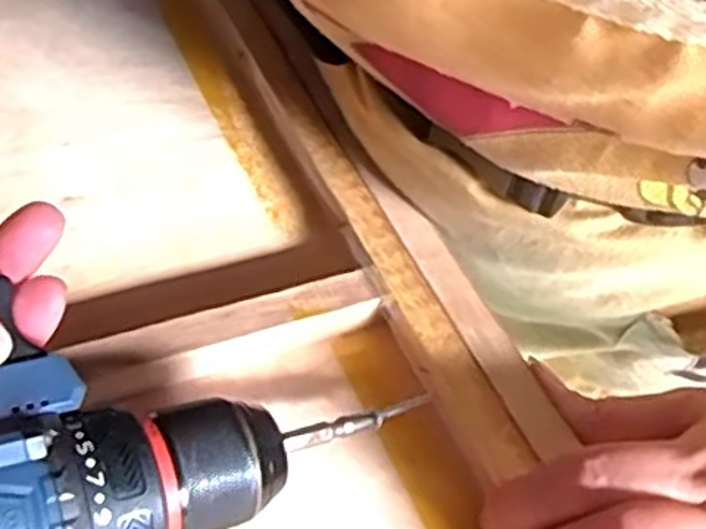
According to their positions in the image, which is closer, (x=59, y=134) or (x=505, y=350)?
(x=505, y=350)

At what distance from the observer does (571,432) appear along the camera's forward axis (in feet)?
0.975

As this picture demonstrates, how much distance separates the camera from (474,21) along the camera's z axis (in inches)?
6.53

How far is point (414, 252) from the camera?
0.338 m

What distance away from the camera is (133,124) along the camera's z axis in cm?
37.8

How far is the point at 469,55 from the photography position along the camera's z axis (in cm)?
17.9

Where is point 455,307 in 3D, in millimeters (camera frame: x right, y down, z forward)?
(37, 16, 325)

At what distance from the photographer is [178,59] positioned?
1.354ft

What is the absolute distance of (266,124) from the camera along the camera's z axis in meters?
0.395

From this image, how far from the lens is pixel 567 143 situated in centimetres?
24.1

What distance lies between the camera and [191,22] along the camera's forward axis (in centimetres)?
42.6

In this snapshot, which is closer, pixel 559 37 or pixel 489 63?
pixel 559 37

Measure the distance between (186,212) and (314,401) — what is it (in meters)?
0.102

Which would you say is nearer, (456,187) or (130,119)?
(456,187)

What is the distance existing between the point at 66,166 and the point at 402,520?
196mm

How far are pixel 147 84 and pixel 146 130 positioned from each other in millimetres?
31

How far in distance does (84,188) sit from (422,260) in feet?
0.467

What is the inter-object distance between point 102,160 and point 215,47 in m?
0.091

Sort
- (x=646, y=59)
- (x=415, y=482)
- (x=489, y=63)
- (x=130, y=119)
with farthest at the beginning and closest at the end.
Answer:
1. (x=130, y=119)
2. (x=415, y=482)
3. (x=489, y=63)
4. (x=646, y=59)

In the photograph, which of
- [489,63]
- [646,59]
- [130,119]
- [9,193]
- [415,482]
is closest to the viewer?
[646,59]

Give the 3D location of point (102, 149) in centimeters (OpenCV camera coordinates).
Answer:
(-10.9, -5.0, 36.6)

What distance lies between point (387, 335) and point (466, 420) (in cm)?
4.6

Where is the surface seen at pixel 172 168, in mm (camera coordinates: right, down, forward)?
(-78, -42, 371)
